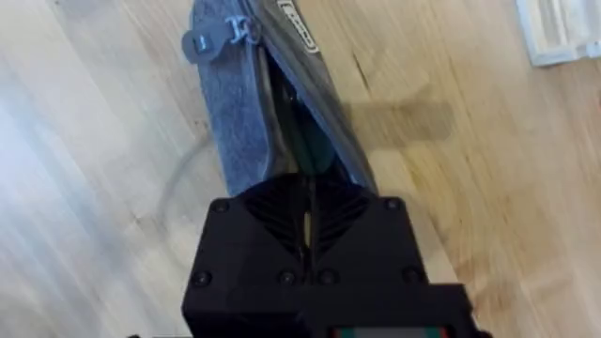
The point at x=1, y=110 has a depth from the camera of 0.261 meters.
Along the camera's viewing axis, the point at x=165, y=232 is 0.279 meters out.
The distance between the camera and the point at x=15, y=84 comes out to 0.259 meters.
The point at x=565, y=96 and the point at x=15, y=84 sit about 0.431 meters from each other.
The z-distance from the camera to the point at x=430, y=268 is 0.293 meters.
